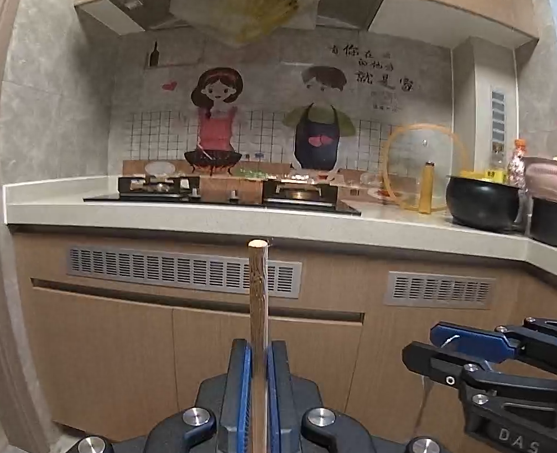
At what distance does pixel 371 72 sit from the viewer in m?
1.19

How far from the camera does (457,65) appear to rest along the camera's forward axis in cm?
111.7

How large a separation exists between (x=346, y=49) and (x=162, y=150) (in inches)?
32.37

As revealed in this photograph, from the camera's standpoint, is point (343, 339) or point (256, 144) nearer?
point (343, 339)

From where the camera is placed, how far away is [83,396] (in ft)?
2.69

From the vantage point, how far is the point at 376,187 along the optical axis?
1.26 meters

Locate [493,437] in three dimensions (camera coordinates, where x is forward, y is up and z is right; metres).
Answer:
(0.094, -0.078, 0.086)

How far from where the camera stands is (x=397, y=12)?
95.6 cm

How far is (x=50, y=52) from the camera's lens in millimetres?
799

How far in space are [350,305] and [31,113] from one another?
3.388 feet

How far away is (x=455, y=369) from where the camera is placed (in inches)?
5.86

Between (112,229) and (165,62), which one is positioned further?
(165,62)

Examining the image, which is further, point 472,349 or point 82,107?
point 82,107

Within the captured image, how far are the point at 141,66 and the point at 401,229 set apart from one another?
1192mm

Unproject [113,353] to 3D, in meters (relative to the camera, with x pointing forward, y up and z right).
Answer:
(0.782, -0.328, -0.439)

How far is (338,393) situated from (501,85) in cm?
117.4

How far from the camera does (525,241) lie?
2.183ft
